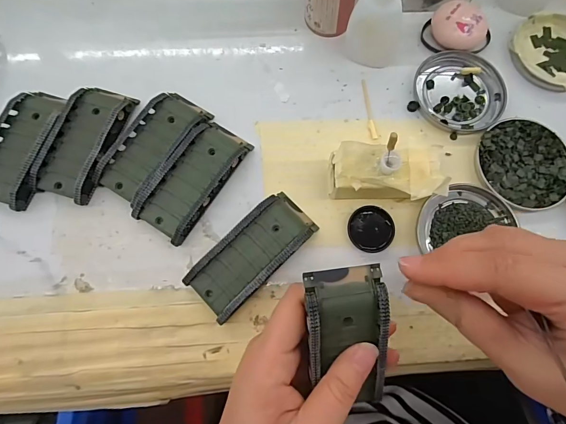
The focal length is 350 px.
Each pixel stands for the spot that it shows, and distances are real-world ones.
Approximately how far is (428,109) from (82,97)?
294mm

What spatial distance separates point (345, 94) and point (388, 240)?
13.4 centimetres

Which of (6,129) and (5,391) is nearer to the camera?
(5,391)

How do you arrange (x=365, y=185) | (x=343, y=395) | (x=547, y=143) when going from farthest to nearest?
(x=547, y=143) → (x=365, y=185) → (x=343, y=395)

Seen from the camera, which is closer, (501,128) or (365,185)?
(365,185)

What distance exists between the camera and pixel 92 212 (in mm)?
291

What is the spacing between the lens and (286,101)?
30.3 cm

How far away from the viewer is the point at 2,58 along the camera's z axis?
1.130 ft

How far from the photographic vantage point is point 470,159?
0.929 ft

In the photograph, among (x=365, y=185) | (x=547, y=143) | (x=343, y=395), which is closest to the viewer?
(x=343, y=395)

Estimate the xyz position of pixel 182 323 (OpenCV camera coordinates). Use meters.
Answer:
(-0.070, 0.079, 0.264)

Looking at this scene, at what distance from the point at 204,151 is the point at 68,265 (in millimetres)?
133

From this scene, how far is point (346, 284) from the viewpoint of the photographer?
0.614ft

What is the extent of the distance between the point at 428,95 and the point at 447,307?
0.202 meters

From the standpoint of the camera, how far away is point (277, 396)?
0.608ft

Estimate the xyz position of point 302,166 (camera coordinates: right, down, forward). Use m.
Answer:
(0.017, -0.039, 0.290)

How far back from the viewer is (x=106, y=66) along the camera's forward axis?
0.320 m

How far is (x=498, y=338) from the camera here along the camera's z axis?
0.163m

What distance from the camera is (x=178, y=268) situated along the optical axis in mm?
278

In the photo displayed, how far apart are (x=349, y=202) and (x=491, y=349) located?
145mm

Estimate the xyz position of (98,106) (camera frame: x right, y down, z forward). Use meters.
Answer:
(-0.152, -0.088, 0.297)

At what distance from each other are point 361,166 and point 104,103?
0.218m

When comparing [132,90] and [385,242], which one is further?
[132,90]
